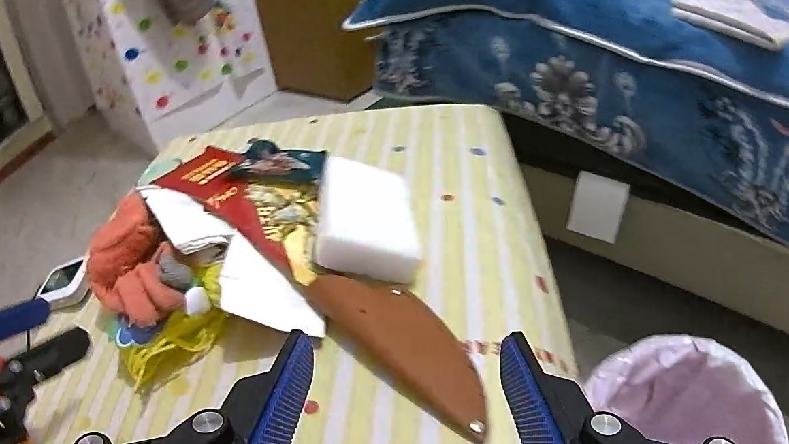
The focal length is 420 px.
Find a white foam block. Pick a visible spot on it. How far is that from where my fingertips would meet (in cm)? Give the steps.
Where the fingertips would meet: pixel (409, 353), depth: about 12.9 cm
White foam block: pixel (367, 218), depth: about 28.7 cm
Ahead = object depth - fingertip depth = 28.7 - 12.9 = 15.8 cm
Right of the fingertips: about -2.7 cm
Down from the fingertips: about -5.0 cm
Distance = sqrt(ahead^2 + right^2 + down^2) = sqrt(15.8^2 + (-2.7)^2 + (-5.0)^2) = 16.8 cm
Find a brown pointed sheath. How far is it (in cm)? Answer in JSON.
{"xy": [400, 327], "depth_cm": 25.5}
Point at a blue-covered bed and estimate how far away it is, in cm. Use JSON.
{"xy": [706, 46], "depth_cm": 34.9}
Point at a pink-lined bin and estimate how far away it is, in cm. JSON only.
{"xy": [693, 400], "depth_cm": 40.0}
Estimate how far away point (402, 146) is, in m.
0.439
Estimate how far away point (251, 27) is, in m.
1.499
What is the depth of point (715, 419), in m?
0.375
